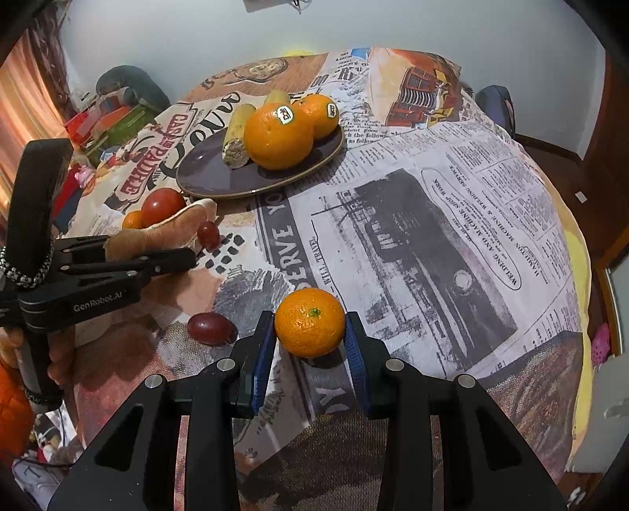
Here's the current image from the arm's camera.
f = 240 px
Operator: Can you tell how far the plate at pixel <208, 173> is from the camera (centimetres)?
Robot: Maybe 25.2 cm.
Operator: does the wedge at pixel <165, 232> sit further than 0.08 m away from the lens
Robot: yes
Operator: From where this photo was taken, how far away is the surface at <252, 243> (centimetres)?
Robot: Approximately 18.5 cm.
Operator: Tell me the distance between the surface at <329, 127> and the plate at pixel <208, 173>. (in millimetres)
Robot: I get 146 mm.
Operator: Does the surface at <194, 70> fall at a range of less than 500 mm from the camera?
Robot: no
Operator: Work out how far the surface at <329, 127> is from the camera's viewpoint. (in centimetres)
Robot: It's roughly 23.2 cm from the lens.
